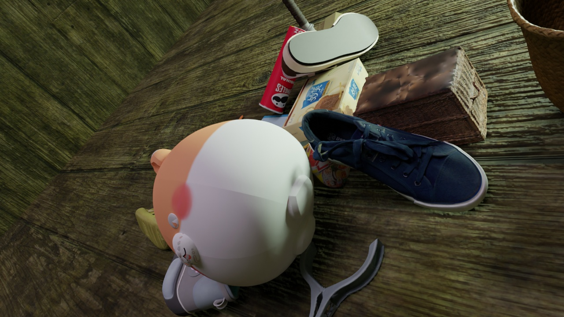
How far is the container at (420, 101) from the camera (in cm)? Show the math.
Edges: (359, 97), (487, 97)
Physical span across the view ≈ 21.7 cm
Apparent span = 487 - 359 = 128 px
Focal length ≈ 400 px
Distance = focal length · physical span / apparent span = 400 · 21.7 / 128 = 67.8 cm
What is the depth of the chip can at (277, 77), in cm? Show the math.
Edges: (301, 28), (269, 110)
Physical span across the view ≈ 23.4 cm
Apparent span = √((301 - 269)² + (110 - 28)²) = 88 px
Distance = focal length · physical span / apparent span = 400 · 23.4 / 88 = 106.4 cm
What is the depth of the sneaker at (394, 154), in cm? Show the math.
Edges: (303, 133), (488, 184)
Physical span across the view ≈ 28.4 cm
Apparent span = √((488 - 303)² + (184 - 133)²) = 192 px
Distance = focal length · physical span / apparent span = 400 · 28.4 / 192 = 59.2 cm
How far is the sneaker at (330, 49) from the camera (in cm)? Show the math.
Edges: (282, 66), (375, 25)
Physical span across the view ≈ 26.0 cm
Apparent span = √((375 - 282)² + (66 - 25)²) = 102 px
Distance = focal length · physical span / apparent span = 400 · 26.0 / 102 = 102.0 cm
